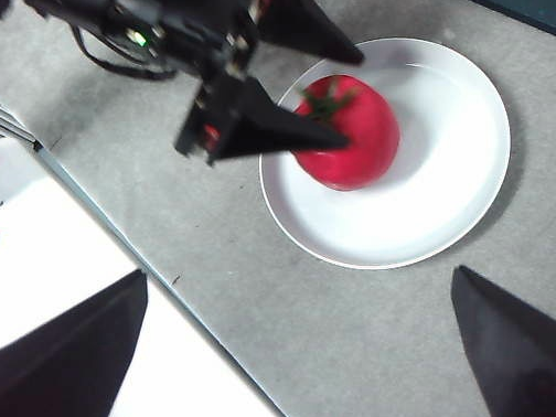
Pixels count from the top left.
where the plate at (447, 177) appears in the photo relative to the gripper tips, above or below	Above.
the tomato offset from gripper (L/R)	4.1 cm to the right.
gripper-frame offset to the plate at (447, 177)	10.4 cm to the right / 6.4 cm down / 22.2 cm forward.
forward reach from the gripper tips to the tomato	20.5 cm.
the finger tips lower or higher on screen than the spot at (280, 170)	Lower.
